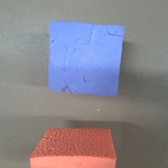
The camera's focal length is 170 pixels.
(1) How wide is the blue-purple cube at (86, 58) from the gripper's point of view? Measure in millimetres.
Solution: Around 61 mm across.
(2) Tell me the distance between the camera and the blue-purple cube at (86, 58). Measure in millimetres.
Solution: 148 mm, roughly.
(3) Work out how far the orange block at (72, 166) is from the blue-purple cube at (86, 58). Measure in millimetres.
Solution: ~87 mm
